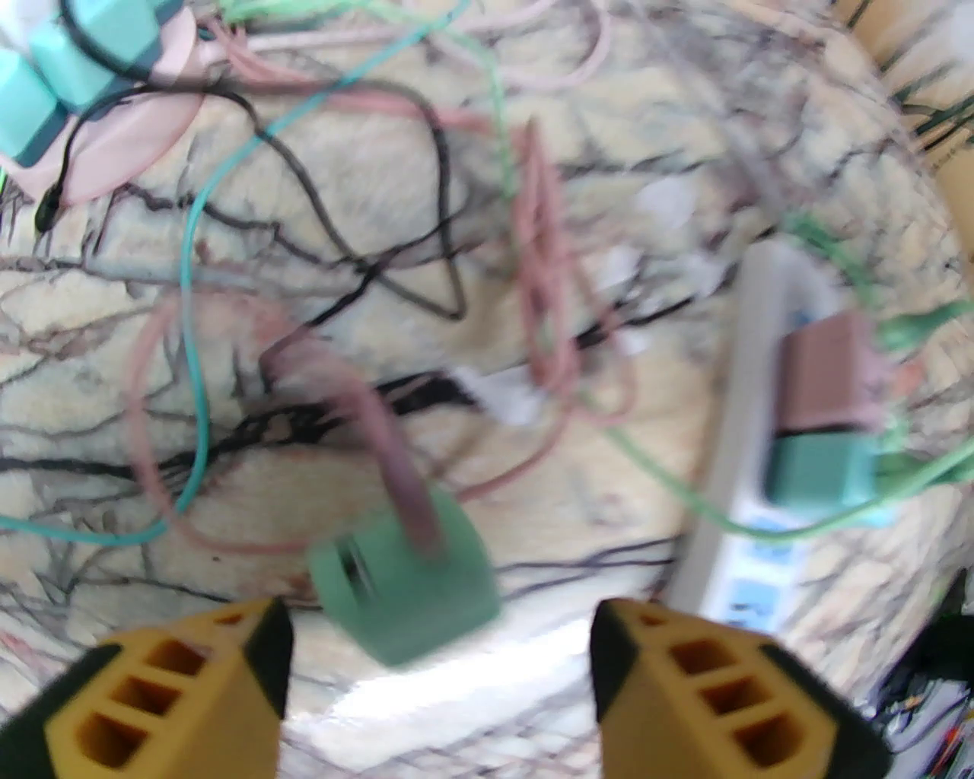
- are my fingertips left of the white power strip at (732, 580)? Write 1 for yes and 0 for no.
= 1
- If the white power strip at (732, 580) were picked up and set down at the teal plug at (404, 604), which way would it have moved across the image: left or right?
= left
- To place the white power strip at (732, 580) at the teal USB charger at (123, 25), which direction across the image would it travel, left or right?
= left
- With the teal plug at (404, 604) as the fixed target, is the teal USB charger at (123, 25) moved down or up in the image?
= down
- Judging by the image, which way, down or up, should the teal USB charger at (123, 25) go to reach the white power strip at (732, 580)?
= down
